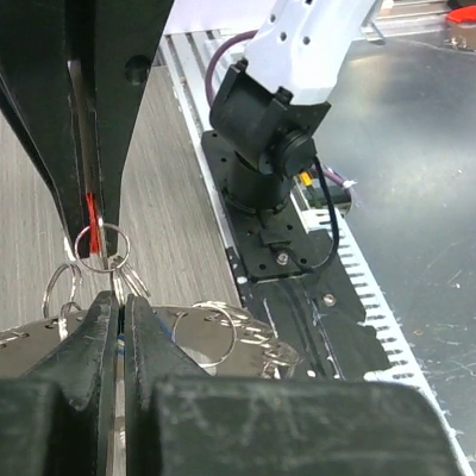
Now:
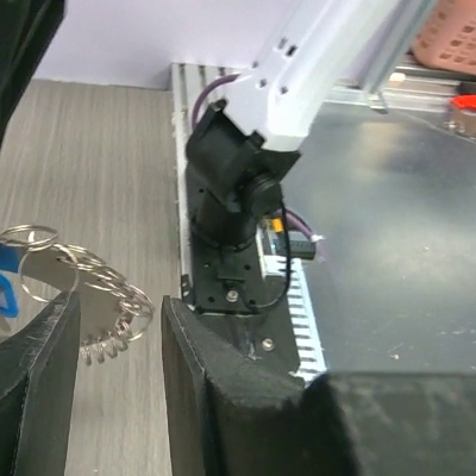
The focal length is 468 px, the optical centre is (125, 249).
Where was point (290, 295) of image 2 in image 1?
[339, 246]
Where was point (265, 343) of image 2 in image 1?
[327, 299]
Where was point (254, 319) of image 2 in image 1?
[309, 277]
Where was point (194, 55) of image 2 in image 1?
[179, 23]
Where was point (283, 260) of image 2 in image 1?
[323, 212]
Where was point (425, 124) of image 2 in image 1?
[426, 46]
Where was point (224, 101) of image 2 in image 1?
[244, 61]
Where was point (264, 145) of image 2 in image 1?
[293, 101]
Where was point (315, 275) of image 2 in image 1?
[357, 221]
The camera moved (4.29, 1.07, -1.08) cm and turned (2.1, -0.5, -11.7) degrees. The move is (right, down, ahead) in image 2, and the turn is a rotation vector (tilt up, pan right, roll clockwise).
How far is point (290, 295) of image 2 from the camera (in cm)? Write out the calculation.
Match in image 1: (339, 246)
Lens distortion: small
Corrected for the turn = (339, 246) rotated by (-2.1, 0.5, 11.7) degrees = (339, 307)
Parallax in x = 339 − 290 = 49 px
Pixels from centre = 339 − 125 = 214 px
Depth = (focal length × move right − pixels from centre × move ahead) ÷ parallax = (468 × 4.29 − 214 × (-1.08)) ÷ 49 = (2007.72 − (-231.12)) ÷ 49 = 2238.84 ÷ 49 = 45.7 cm
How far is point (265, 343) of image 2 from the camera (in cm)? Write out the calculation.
Match in image 1: (327, 299)
Lens distortion: small
Corrected for the turn = (327, 299) rotated by (-2.1, 0.5, 11.7) degrees = (317, 357)
Parallax in x = 317 − 265 = 52 px
Pixels from centre = 317 − 125 = 192 px
Depth = (focal length × move right − pixels from centre × move ahead) ÷ parallax = (468 × 4.29 − 192 × (-1.08)) ÷ 52 = (2007.72 − (-207.36)) ÷ 52 = 2215.08 ÷ 52 = 42.6 cm
